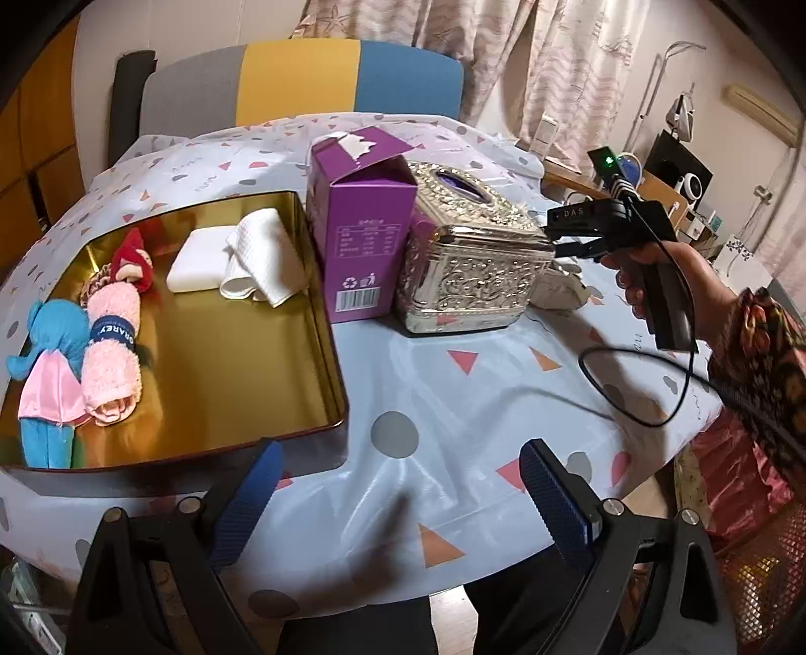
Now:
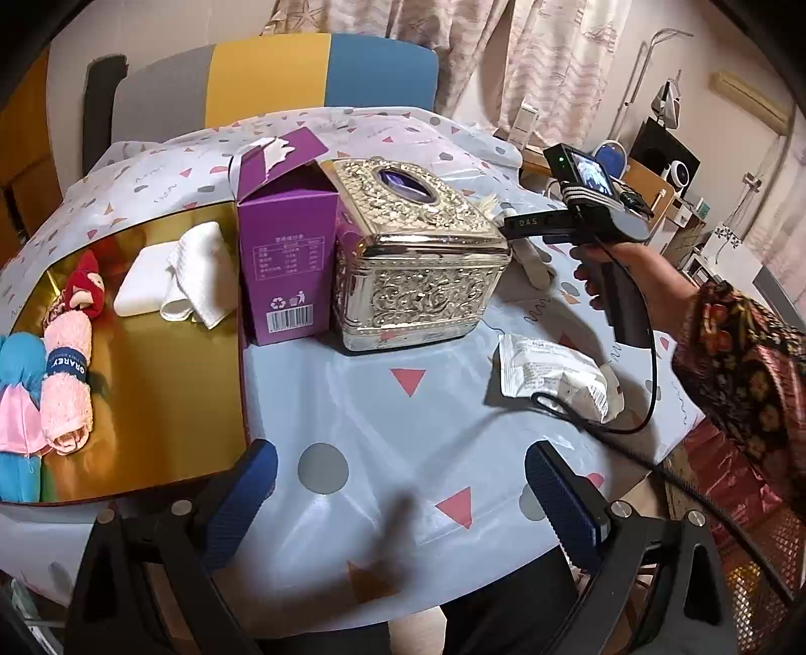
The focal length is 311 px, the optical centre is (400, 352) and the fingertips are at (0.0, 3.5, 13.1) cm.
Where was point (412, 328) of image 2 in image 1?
[469, 314]
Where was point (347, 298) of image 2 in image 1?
[418, 281]
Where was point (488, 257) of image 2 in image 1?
[537, 253]
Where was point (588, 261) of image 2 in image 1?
[630, 263]
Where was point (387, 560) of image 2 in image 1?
[454, 522]
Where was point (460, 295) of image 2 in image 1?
[512, 285]
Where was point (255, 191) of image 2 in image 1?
[346, 176]
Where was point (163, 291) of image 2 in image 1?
[222, 269]
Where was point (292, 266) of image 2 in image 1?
[369, 248]
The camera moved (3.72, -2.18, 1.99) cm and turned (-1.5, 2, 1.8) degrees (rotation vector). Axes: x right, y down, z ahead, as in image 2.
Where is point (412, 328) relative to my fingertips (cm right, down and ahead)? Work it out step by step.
In image 1: (469, 314)
Lens distortion: small
Corrected for the turn = (469, 314) rotated by (1.5, -2, -1.8) degrees = (457, 304)
Parallax in x = 457 − 412 = 45 px
Pixels from centre = 457 − 400 = 57 px
Depth = (focal length × move right − pixels from centre × move ahead) / parallax = (311 × 3.72 − 57 × 1.99) / 45 = (1156.92 − 113.43) / 45 = 1043.49 / 45 = 23.2 cm
Right of the camera = (x − centre x) × depth / focal length = (412 − 400) × 23.2 / 311 = 0.9 cm
Down from the camera = (y − centre y) × depth / focal length = (328 − 352) × 23.2 / 311 = -1.8 cm
From the fingertips = (right, down, depth) − fingertips = (0.9, -1.8, 23.2) − (0.0, 3.5, 13.1) = (0.9, -5.3, 10.1) cm
Would the fingertips close on that exact spot? no
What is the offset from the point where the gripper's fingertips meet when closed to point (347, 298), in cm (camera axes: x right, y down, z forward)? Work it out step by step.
In image 1: (418, 281)
Lens distortion: small
Corrected for the turn = (418, 281) rotated by (1.5, -2, -1.8) degrees = (405, 272)
Parallax in x = 405 − 347 = 58 px
Pixels from centre = 405 − 400 = 5 px
Depth = (focal length × move right − pixels from centre × move ahead) / parallax = (311 × 3.72 − 5 × 1.99) / 58 = (1156.92 − 9.95) / 58 = 1146.97 / 58 = 19.8 cm
Right of the camera = (x − centre x) × depth / focal length = (347 − 400) × 19.8 / 311 = -3.4 cm
Down from the camera = (y − centre y) × depth / focal length = (298 − 352) × 19.8 / 311 = -3.4 cm
From the fingertips = (right, down, depth) − fingertips = (-3.4, -3.4, 19.8) − (0.0, 3.5, 13.1) = (-3.4, -6.9, 6.7) cm
Would the fingertips close on that exact spot? no
